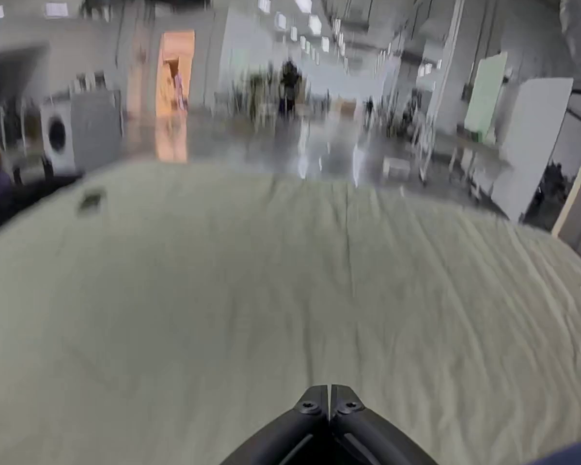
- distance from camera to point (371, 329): 1ft
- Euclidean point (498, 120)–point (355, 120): 12ft
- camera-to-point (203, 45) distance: 19ft
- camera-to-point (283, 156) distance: 11ft
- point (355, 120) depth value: 21ft
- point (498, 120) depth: 10ft
